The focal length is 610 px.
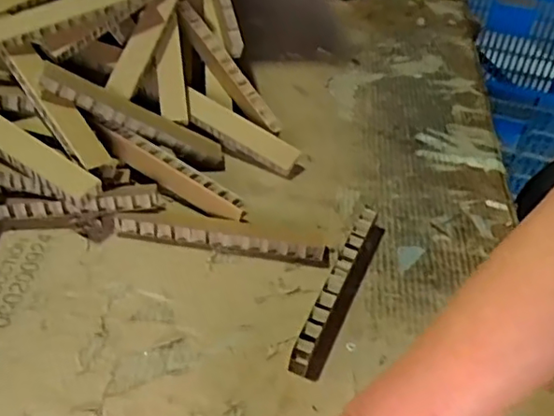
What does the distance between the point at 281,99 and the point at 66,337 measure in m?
0.40

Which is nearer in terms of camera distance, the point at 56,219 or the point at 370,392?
the point at 370,392

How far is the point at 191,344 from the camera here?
1.662 feet

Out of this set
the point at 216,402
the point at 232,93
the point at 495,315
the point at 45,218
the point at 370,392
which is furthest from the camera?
the point at 232,93

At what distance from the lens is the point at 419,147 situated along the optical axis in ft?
2.48

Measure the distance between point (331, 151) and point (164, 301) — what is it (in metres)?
0.30

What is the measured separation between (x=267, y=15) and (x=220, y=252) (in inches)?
20.35

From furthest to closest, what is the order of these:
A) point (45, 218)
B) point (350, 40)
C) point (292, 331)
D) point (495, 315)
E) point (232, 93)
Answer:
point (350, 40), point (232, 93), point (45, 218), point (292, 331), point (495, 315)

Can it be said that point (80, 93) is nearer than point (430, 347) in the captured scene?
No

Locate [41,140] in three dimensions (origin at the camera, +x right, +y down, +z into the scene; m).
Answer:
(-0.228, -0.065, 0.592)

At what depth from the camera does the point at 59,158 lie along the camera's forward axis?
570 millimetres

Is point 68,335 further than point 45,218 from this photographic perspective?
No

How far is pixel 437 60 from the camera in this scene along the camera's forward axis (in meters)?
0.92

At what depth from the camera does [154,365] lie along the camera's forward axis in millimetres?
492

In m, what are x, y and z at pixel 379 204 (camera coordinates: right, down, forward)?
(0.111, -0.004, 0.665)

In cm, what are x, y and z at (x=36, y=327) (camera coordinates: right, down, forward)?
(-20.0, 10.0, 50.5)

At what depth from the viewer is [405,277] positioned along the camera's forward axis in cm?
59.2

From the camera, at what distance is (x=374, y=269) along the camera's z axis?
59.4cm

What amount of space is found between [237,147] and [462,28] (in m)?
0.51

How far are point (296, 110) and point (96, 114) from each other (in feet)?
0.83

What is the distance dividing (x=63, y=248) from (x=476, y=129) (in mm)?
520

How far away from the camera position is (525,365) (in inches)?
13.21

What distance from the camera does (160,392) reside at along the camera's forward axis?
47.4 cm
